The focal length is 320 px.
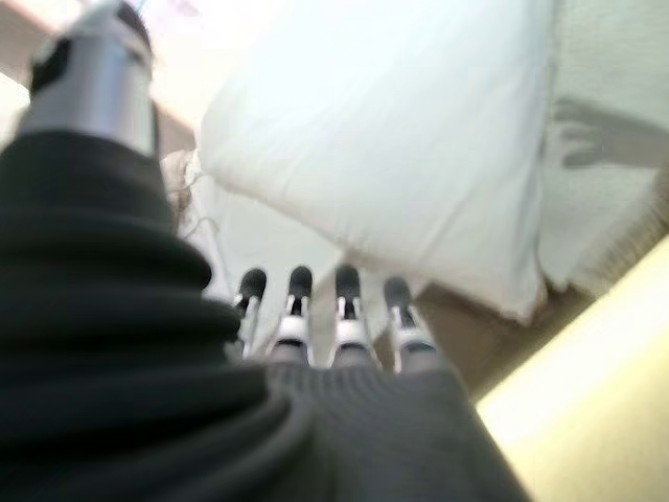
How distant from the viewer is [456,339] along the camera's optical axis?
519 mm

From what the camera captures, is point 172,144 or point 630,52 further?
point 172,144

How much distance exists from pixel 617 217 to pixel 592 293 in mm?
108

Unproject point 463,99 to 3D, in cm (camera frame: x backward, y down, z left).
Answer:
(-46.3, -17.7, -20.8)

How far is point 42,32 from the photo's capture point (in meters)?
2.263

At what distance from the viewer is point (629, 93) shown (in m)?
0.443

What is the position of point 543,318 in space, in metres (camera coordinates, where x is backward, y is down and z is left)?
(-0.481, 0.127, -0.328)

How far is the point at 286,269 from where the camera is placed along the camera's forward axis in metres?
0.645

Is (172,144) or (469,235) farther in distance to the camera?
(172,144)

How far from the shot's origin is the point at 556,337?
0.496 m

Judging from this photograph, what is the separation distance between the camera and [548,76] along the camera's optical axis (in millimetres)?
456

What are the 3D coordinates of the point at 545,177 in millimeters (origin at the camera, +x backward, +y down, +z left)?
(-454, -69, -311)

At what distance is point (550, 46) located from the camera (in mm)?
464

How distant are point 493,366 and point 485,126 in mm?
341

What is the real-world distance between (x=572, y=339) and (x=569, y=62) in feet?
1.254

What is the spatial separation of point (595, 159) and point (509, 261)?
0.180m

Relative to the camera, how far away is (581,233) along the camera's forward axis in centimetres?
44.4

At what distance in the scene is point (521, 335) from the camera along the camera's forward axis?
0.485m

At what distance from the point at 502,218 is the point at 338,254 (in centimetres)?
25.4

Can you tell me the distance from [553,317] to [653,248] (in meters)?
0.155
